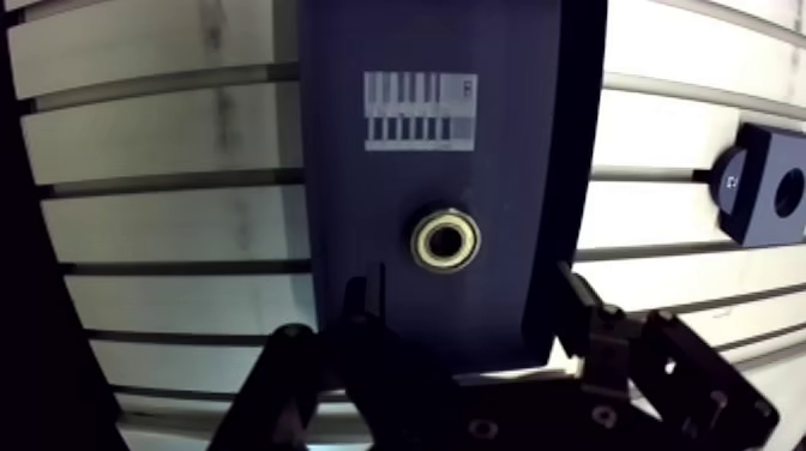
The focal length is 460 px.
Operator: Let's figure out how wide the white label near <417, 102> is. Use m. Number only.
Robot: 0.035
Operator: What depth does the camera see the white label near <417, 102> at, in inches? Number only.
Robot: 7.8
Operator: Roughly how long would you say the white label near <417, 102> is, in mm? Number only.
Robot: 50
